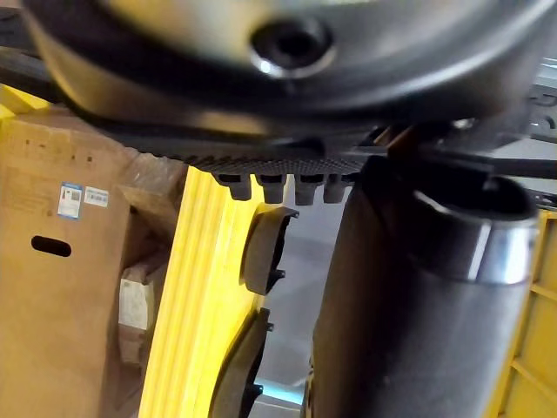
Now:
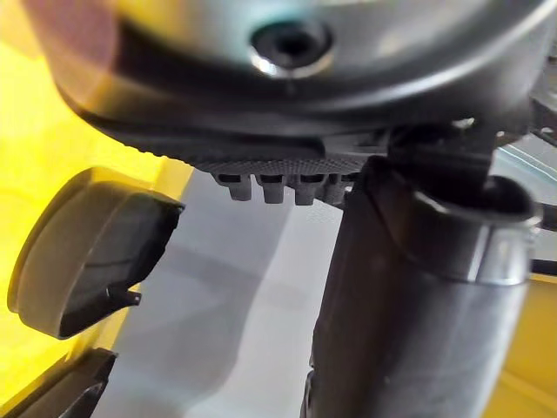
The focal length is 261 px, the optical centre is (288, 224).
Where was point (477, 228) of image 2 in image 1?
on the gripper
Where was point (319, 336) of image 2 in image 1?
on the gripper
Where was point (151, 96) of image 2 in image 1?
on the gripper
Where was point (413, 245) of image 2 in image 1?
on the gripper
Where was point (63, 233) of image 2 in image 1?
[265, 244]
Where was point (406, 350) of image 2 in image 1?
on the gripper
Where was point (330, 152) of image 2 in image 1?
on the gripper
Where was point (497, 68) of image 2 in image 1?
on the gripper
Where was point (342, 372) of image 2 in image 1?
on the gripper
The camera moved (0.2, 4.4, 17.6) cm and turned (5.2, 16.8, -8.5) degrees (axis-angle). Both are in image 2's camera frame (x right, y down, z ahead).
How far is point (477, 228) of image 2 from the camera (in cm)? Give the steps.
In image 1: it moves with the camera, so can't triangulate
Depth by eye ≈ 3.8 cm
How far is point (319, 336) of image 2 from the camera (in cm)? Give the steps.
In image 1: it moves with the camera, so can't triangulate
Depth by eye ≈ 7.0 cm
